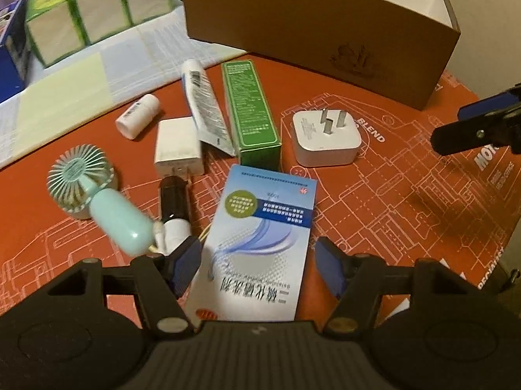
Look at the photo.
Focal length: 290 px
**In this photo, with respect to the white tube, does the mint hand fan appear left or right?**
left

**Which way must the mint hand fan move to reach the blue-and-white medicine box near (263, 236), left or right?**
right

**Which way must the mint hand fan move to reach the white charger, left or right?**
right

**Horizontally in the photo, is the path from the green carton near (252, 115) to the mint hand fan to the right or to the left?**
left

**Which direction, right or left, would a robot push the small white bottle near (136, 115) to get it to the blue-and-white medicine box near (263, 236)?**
right

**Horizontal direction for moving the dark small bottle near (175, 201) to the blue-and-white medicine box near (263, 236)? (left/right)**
right

